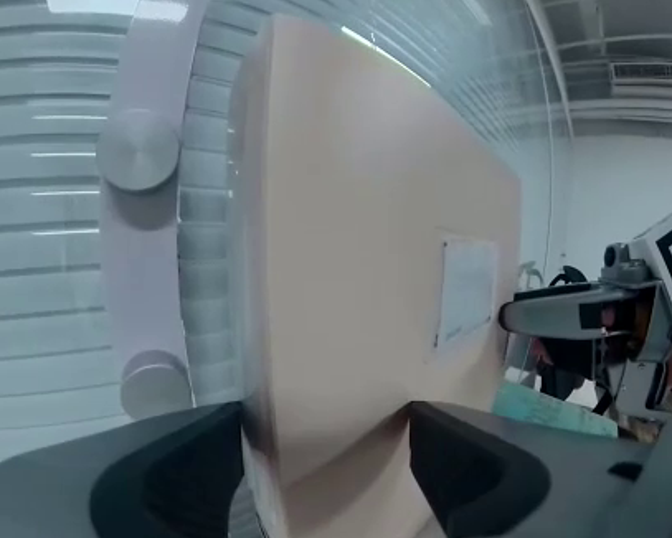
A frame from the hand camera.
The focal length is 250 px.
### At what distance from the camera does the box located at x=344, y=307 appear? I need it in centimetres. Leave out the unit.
7.0

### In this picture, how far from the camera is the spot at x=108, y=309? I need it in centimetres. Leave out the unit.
7.7

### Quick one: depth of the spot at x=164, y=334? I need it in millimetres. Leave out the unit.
92

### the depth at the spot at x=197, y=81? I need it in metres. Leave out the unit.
0.100

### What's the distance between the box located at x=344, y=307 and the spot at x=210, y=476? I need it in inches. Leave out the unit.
2.5

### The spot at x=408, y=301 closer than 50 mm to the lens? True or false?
false

